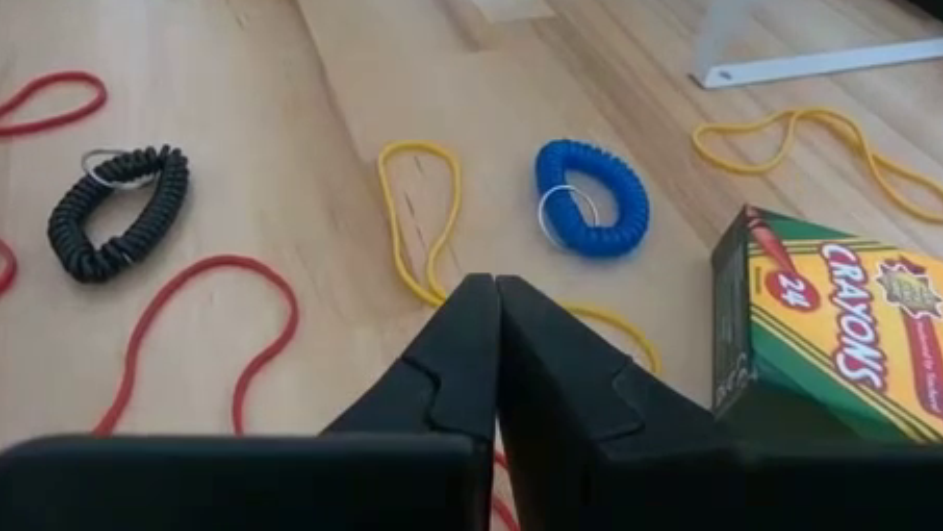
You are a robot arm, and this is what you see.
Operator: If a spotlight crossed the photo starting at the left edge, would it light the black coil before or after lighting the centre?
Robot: before
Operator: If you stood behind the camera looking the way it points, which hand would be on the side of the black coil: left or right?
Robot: left
